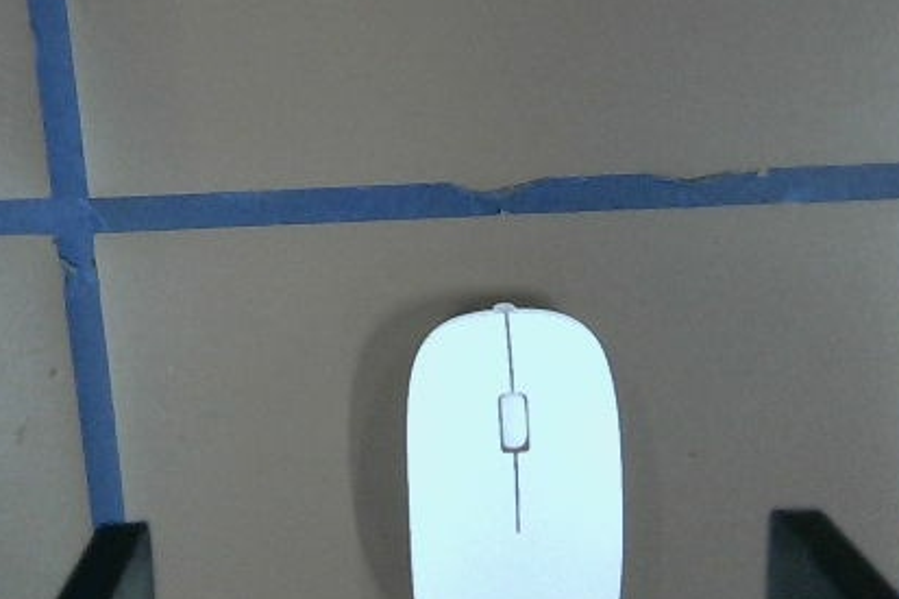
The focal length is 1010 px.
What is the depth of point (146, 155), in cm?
27.0
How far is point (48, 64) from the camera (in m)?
0.264
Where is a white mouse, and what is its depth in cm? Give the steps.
Pixel: (512, 397)
Opposite edges: (410, 487), (621, 487)
Apparent span = 621 − 410 = 211 px
Physical span ≈ 5.7 cm
Depth = focal length × physical span ÷ apparent span = 1010 × 5.7 ÷ 211 = 27.3 cm
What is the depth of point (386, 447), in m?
0.293
